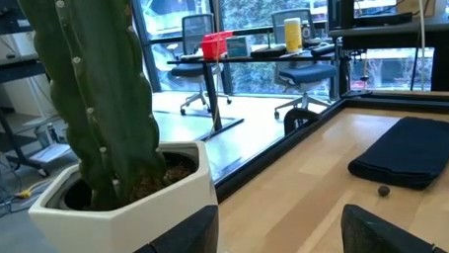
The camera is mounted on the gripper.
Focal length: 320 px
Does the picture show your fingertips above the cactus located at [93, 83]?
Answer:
no
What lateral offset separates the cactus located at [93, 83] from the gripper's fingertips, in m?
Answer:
left 0.116
